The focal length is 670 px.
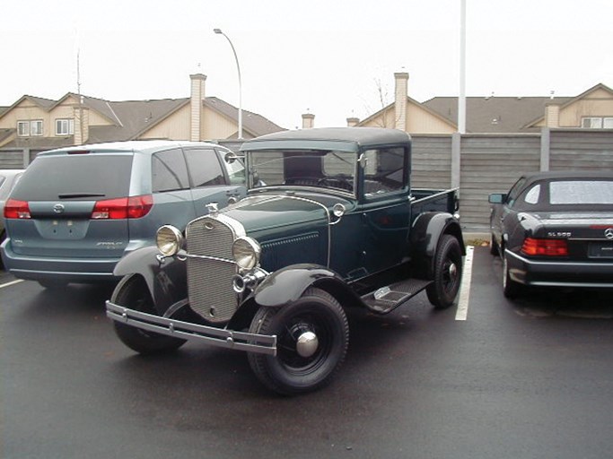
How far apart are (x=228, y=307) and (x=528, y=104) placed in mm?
40660

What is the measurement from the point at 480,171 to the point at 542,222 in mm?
5714

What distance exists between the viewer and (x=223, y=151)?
887cm

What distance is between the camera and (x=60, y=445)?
4.02m

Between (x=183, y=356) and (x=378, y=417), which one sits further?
(x=183, y=356)

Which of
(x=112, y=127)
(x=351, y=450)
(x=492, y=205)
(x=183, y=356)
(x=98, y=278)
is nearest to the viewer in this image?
(x=351, y=450)

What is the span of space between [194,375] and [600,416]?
9.61 feet

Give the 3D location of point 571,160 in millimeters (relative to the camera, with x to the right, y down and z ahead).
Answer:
(4702, -1235, 11922)

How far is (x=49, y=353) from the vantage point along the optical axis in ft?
19.1

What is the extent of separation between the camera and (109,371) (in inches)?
210

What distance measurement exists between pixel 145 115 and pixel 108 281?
3959 centimetres

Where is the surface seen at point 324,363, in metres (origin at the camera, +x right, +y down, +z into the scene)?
(0.13, 0.98, 4.92)

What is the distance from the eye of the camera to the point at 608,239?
257 inches

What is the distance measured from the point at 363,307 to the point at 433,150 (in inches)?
297

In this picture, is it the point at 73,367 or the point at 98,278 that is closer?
the point at 73,367

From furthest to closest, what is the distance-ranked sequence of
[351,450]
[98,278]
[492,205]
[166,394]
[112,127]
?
[112,127] → [492,205] → [98,278] → [166,394] → [351,450]

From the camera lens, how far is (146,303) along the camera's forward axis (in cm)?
569

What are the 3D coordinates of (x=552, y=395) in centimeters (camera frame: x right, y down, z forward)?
(173, 117, 472)

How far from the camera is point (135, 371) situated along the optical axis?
17.5 feet

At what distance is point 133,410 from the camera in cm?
454

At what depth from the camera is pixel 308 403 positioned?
464 cm

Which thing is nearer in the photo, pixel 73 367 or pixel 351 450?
pixel 351 450

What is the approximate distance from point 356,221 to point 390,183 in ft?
2.71
